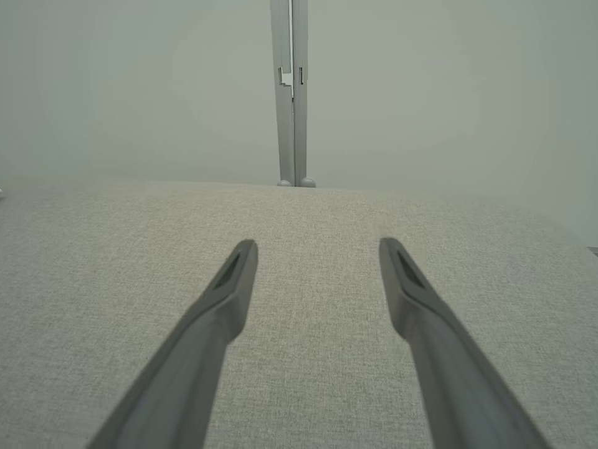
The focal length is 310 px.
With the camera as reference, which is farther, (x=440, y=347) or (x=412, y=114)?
(x=412, y=114)

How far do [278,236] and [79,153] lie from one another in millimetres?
747

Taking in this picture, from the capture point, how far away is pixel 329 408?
0.619 ft

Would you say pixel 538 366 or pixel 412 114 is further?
pixel 412 114

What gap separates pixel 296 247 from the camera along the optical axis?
31.6 centimetres

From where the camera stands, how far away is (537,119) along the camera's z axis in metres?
0.635

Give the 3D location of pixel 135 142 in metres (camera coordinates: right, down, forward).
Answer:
(-0.406, -0.203, 0.766)

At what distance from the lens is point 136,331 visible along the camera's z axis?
0.760 feet

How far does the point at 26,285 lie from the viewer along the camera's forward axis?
27.4 cm

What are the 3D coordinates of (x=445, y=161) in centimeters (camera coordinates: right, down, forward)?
(34.2, -14.6, 70.7)

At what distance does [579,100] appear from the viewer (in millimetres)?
604

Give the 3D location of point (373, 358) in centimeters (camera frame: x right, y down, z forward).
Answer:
(5.2, 9.4, 21.5)

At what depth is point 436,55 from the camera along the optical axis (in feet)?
1.977

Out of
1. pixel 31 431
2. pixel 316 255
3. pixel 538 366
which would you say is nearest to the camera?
pixel 31 431

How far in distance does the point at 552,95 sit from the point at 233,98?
0.677 meters

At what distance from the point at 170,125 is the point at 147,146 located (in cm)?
9.1

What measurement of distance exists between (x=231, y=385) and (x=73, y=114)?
834 mm

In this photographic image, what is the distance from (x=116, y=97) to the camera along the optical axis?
0.713 metres

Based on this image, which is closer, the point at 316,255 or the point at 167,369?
the point at 167,369

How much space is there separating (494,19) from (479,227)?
46.5cm

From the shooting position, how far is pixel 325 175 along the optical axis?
2.500ft

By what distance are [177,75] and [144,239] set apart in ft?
1.632

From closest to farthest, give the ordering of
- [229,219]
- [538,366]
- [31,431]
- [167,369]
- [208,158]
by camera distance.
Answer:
[167,369] → [31,431] → [538,366] → [229,219] → [208,158]
